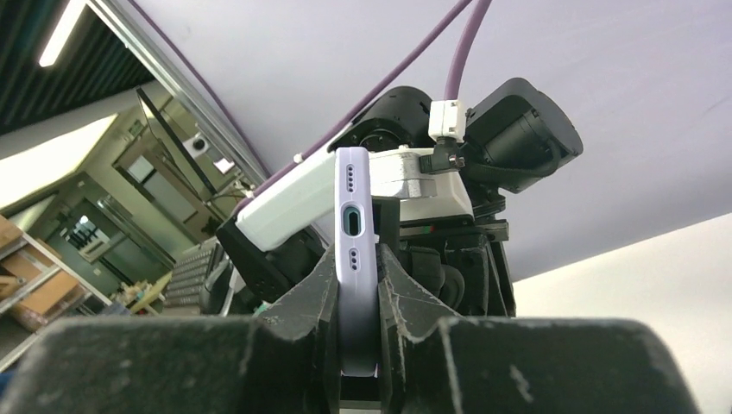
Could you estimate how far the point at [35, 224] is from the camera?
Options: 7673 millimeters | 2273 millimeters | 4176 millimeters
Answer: 4176 millimeters
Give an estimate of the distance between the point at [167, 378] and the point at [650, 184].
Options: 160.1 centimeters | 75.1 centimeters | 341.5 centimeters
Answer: 75.1 centimeters
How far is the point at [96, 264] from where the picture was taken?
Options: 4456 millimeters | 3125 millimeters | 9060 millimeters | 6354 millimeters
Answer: 4456 millimeters
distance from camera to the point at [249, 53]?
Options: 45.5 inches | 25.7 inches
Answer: 25.7 inches
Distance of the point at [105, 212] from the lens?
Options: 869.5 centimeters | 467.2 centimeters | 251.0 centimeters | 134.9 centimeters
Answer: 467.2 centimeters
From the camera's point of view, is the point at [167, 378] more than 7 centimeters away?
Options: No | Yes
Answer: No
